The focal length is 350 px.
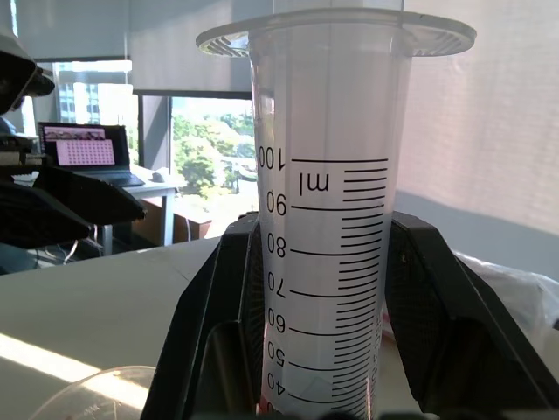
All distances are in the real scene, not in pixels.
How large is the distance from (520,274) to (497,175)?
0.25m

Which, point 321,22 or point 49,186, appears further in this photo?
point 49,186

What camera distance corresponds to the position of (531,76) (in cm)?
61.6

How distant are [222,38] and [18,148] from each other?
0.607 feet

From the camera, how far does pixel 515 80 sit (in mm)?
634

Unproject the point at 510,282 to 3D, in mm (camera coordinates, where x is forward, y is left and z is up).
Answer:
(487, -330, -101)

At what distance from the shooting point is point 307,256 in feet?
0.25

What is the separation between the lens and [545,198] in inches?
24.64

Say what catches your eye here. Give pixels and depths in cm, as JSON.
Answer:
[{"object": "scaled barrel", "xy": [325, 228], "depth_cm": 7.4}]

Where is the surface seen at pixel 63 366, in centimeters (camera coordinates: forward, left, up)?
(36.3, 23.1, -16.6)

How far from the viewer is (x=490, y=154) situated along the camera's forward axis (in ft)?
2.24

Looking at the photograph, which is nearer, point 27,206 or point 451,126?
point 27,206

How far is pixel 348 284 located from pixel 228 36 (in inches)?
2.41

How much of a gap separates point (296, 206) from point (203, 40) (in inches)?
1.69

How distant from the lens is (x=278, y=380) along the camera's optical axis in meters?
0.09

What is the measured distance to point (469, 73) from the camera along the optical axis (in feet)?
2.26

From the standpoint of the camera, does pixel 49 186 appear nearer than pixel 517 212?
Yes

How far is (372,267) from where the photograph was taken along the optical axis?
3.16 inches
